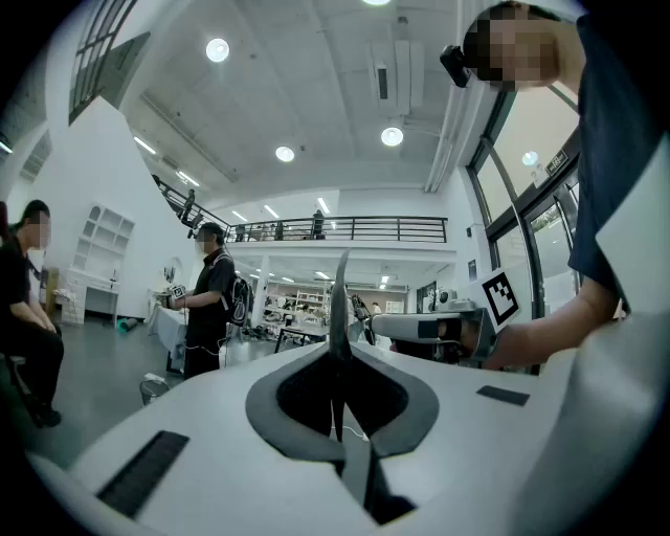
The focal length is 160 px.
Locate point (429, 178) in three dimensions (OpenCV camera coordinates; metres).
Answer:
(2.909, -2.686, 4.117)

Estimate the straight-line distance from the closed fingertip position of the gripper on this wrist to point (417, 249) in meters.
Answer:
4.475

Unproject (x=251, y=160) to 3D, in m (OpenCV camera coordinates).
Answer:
(-3.352, -4.210, 5.259)

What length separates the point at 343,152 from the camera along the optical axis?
4982 millimetres

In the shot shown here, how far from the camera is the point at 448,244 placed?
3.765 m

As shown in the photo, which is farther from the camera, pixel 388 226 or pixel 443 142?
pixel 388 226

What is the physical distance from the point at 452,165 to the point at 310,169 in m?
4.960

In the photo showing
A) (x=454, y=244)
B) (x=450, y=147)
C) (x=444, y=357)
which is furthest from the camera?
(x=454, y=244)

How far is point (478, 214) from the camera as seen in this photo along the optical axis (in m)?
2.777

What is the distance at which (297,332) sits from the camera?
2.029 metres

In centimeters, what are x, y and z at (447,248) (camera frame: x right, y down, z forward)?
(301.8, -45.1, 374.6)

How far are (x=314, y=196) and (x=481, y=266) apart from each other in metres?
6.302

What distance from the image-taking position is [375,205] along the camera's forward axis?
16.503 feet

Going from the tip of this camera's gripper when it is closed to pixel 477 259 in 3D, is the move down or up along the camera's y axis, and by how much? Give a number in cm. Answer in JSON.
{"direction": "up", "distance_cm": 18.3}

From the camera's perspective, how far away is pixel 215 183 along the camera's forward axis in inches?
245.82

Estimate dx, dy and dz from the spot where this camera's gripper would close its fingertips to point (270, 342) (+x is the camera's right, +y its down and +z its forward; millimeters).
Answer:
(-1731, 2015, 3700)

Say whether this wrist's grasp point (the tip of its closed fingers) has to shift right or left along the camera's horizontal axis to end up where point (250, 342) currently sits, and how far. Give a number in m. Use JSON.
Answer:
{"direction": "left", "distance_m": 2.113}

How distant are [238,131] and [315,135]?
2687mm

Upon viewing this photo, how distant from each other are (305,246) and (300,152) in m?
3.617

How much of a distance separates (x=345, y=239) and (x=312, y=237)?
1.186 metres

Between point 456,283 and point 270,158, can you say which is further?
point 270,158

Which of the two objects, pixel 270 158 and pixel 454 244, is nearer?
pixel 454 244

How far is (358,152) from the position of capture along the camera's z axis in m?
4.914

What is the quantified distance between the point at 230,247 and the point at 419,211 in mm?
7066

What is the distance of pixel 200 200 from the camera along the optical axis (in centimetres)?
704.2

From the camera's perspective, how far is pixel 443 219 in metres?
4.216

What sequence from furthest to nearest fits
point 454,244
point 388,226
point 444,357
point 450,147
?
point 388,226 → point 454,244 → point 450,147 → point 444,357
